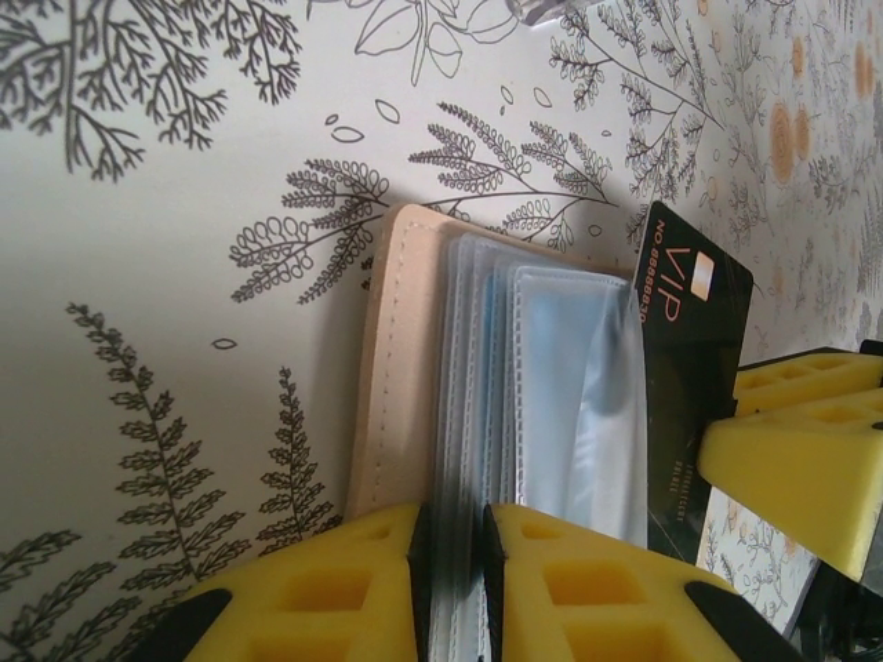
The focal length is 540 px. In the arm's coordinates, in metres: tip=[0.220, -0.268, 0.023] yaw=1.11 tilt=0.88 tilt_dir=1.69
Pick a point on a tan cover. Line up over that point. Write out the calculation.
Tan cover: pixel (391, 475)
Going straight down, the gripper lands at: (456, 528)
Error right in the image: about -0.008 m
Error up in the image: about 0.010 m
Image right, in the arm's axes = (cos(yaw), sin(yaw)) = (cos(1.11), sin(1.11)) = (0.445, 0.896)
Image up, in the arm's axes = (-sin(yaw), cos(yaw)) = (-0.896, 0.445)
Move = error right * image right + error up * image up = -0.008 * (0.445, 0.896) + 0.010 * (-0.896, 0.445) = (-0.013, -0.003) m
Goal = tip + move = (0.220, -0.268) + (-0.013, -0.003) = (0.207, -0.271) m
Distance to move = sqrt((-0.013)^2 + (-0.003)^2) = 0.013 m
Lined up already (within 0.02 m)? 0.013 < 0.02, so yes
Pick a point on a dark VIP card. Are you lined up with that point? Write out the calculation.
Dark VIP card: pixel (694, 290)
Going straight down, the gripper lands at: (456, 528)
Error right in the image: about 0.073 m
Error up in the image: about 0.043 m
Image right, in the arm's axes = (cos(yaw), sin(yaw)) = (cos(1.11), sin(1.11)) = (0.445, 0.896)
Image up, in the arm's axes = (-sin(yaw), cos(yaw)) = (-0.896, 0.445)
Move = error right * image right + error up * image up = 0.073 * (0.445, 0.896) + 0.043 * (-0.896, 0.445) = (-0.006, 0.085) m
Goal = tip + move = (0.220, -0.268) + (-0.006, 0.085) = (0.214, -0.183) m
Distance to move = sqrt((-0.006)^2 + 0.085^2) = 0.085 m
Lined up (within 0.02 m)? 0.085 >= 0.02, so no
